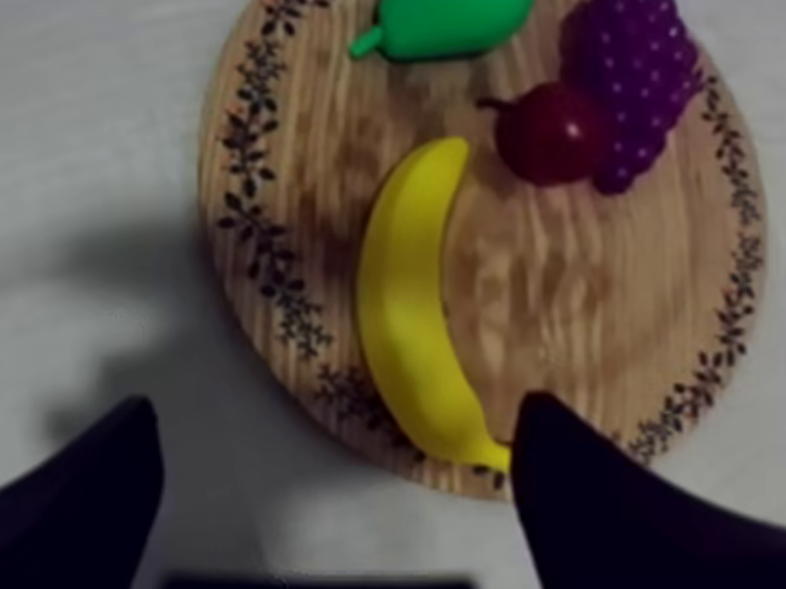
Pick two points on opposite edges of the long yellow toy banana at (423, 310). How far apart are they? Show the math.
Real size: about 12.1 cm
Edge pixels: (403, 161), (443, 458)
Size in the image = sqrt((443 - 403)^2 + (458 - 161)^2) = 300 px
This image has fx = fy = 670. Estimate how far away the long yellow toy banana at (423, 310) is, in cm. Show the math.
Distance = focal length * real size / size in the image = 670 * 12.1 / 300 = 27.0 cm
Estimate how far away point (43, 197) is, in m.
0.263
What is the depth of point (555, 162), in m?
0.283
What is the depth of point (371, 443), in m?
0.269
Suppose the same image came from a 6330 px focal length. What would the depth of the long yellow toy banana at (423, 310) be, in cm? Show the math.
Distance = focal length * real size / size in the image = 6330 * 12.1 / 300 = 255.3 cm
